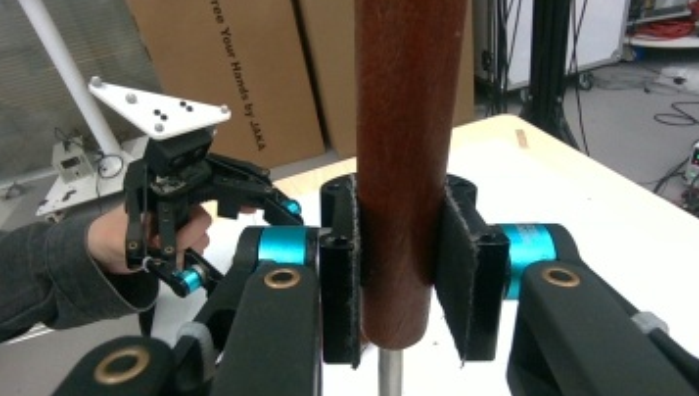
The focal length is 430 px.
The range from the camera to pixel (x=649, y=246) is 41.5 cm.
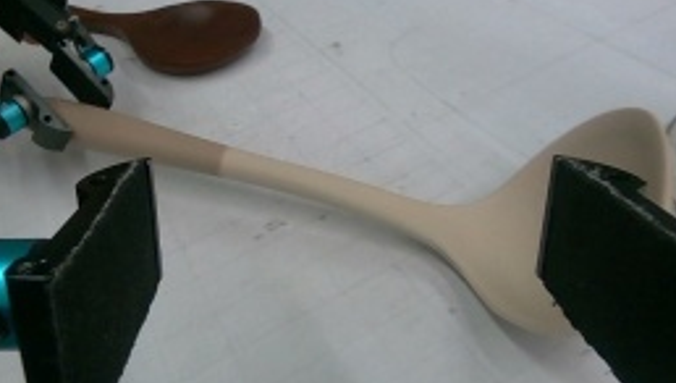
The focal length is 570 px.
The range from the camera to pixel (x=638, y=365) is 8.2 cm.
